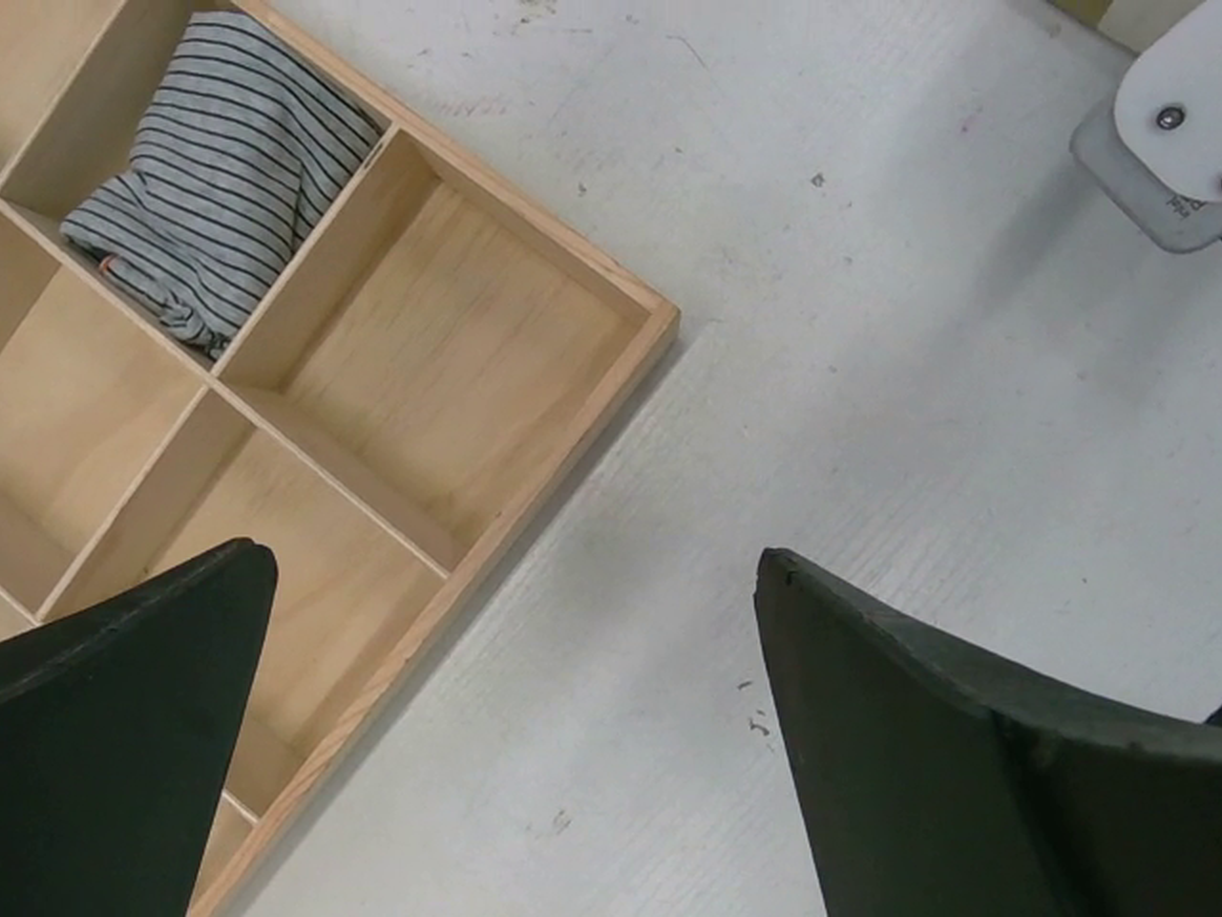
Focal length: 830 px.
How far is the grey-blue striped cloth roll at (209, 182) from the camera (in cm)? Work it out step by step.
True span ≈ 10.3 cm
Endpoints: (128, 293), (300, 59)
Span in the image = √((300 − 128)² + (293 − 59)²) = 290 px
Distance = focal length × true span ÷ span in the image = 830 × 10.3 ÷ 290 = 29.5 cm
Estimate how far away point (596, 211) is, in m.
0.312
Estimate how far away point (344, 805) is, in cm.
32.7
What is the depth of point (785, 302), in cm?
30.1
